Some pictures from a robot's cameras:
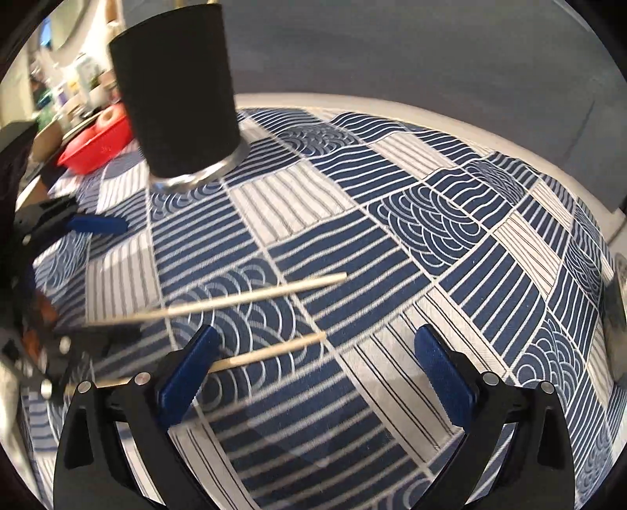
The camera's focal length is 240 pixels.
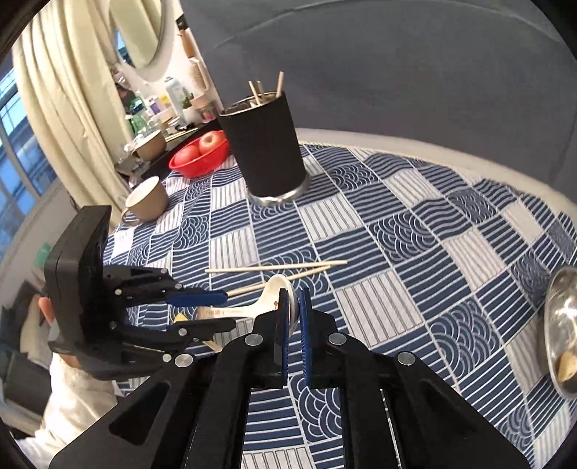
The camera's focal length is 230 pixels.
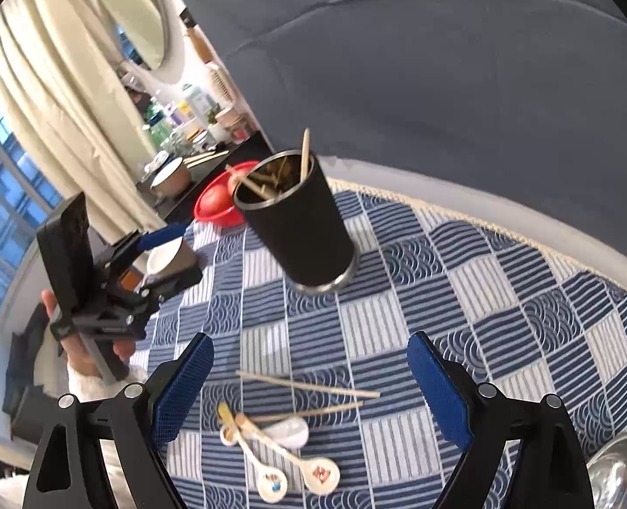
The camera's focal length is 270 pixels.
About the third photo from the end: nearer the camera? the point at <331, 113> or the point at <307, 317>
point at <307, 317>

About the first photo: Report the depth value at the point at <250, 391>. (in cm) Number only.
10.0

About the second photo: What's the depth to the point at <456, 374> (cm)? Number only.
13.8

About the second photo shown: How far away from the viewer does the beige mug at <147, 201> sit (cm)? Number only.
40.7

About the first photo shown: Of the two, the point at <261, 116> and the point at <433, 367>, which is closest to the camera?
point at <433, 367>

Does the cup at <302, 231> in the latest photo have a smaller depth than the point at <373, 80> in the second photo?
Yes.

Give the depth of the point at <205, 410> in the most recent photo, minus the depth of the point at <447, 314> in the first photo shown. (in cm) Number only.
18.9

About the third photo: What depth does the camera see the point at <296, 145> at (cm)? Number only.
61.8

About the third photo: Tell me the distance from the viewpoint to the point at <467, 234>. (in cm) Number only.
32.9

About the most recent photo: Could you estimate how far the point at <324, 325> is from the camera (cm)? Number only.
33.5

